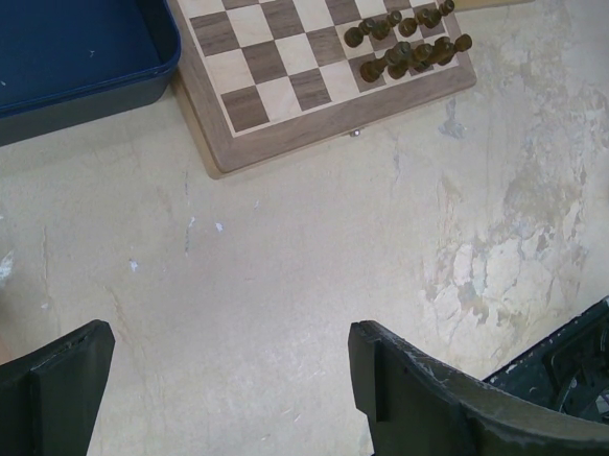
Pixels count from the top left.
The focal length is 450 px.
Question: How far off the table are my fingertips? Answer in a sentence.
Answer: To bring its tips level with the table, the hand must descend 192 mm.

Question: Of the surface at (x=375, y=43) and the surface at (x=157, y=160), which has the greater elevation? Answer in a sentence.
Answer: The one that's higher is the surface at (x=375, y=43).

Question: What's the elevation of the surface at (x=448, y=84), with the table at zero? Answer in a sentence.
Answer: Relative to the table, the height of the surface at (x=448, y=84) is 24 mm.

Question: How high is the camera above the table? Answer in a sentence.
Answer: The lens's height over the table is 333 mm.

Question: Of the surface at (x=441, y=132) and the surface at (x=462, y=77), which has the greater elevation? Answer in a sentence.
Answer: Of the surface at (x=441, y=132) and the surface at (x=462, y=77), the surface at (x=462, y=77) is higher.

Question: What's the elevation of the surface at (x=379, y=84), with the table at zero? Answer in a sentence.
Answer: The surface at (x=379, y=84) is 25 mm above the table.

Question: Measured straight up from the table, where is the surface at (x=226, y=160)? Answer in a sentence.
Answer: Measured up from the table, the surface at (x=226, y=160) is at 25 mm.

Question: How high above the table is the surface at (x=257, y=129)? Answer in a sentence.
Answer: Measured up from the table, the surface at (x=257, y=129) is at 25 mm.

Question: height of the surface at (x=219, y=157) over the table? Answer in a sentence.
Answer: Measured up from the table, the surface at (x=219, y=157) is at 24 mm.

